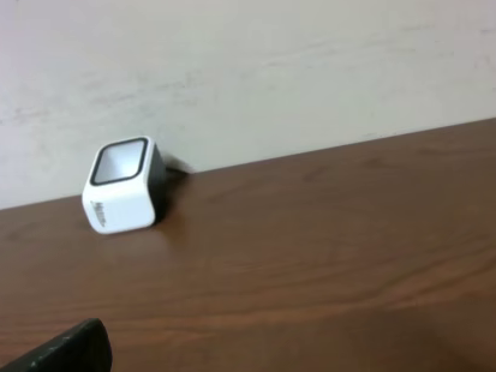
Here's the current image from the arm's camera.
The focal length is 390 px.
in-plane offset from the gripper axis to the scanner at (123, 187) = Left 21.6 centimeters / down 10.7 centimeters
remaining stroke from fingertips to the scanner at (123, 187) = 37.0 centimeters
